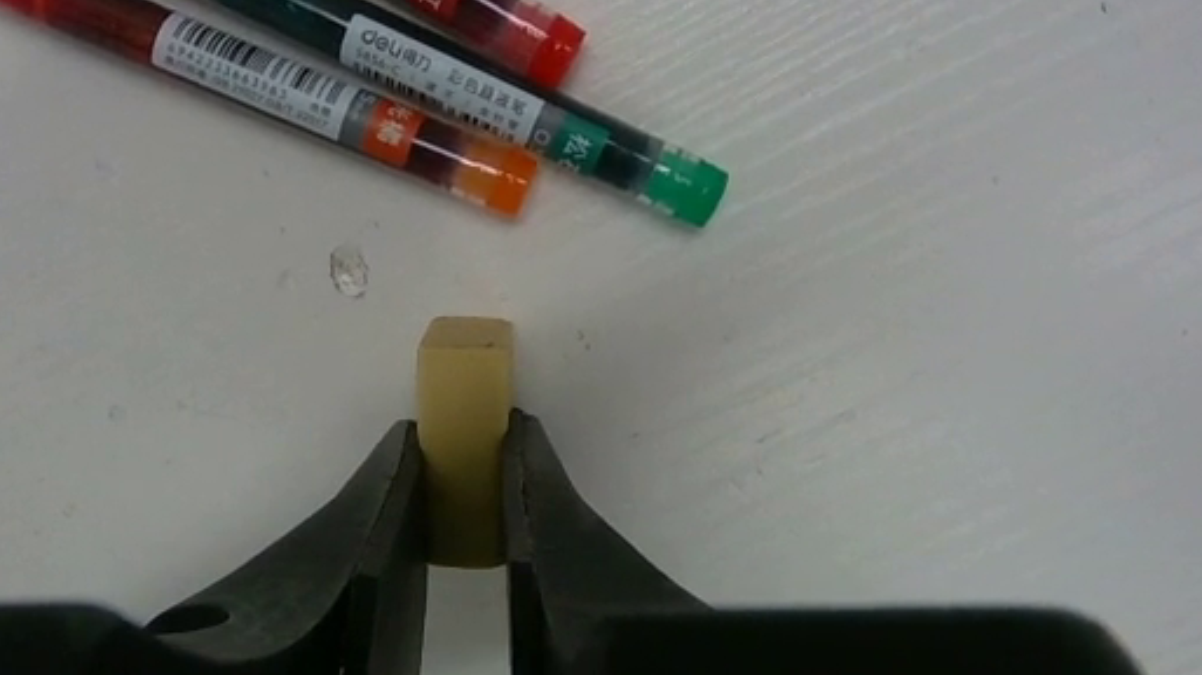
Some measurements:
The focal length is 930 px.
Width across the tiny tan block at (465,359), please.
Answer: 1.1 centimetres
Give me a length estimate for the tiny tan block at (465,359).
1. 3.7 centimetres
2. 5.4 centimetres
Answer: 1
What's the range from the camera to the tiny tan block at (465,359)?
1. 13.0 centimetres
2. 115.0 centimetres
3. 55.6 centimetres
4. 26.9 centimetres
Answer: 1
